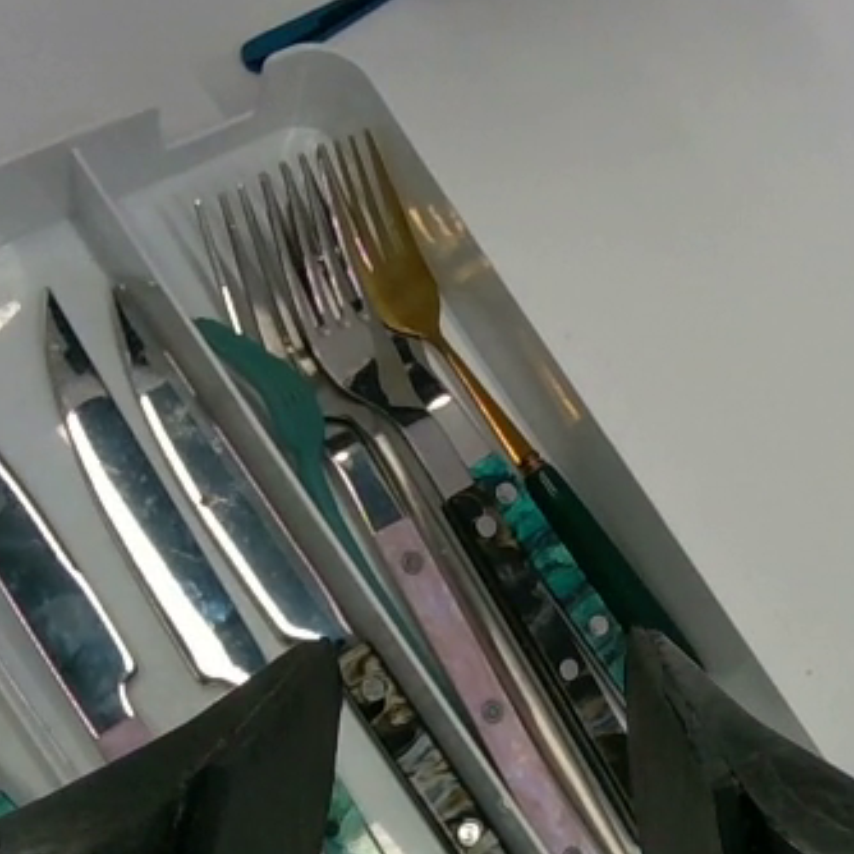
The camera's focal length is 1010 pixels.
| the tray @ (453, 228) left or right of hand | left |
